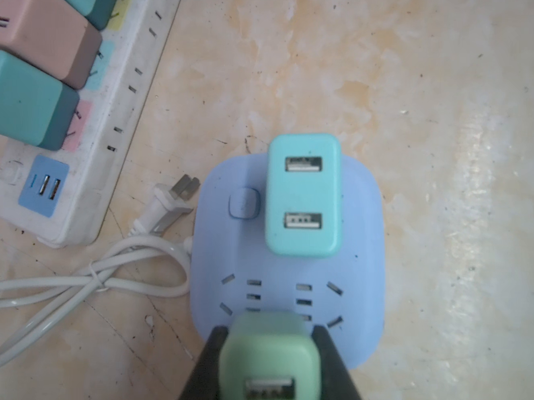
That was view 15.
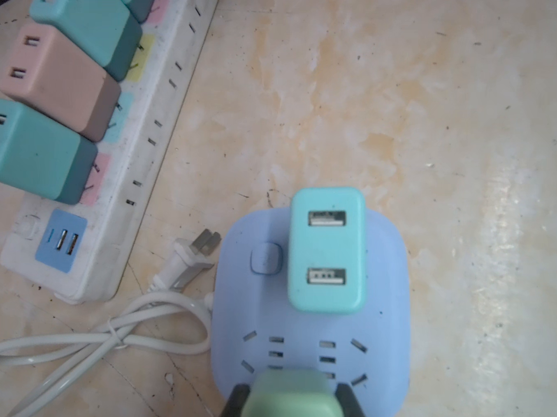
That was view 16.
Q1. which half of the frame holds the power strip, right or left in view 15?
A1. left

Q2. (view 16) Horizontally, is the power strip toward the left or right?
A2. left

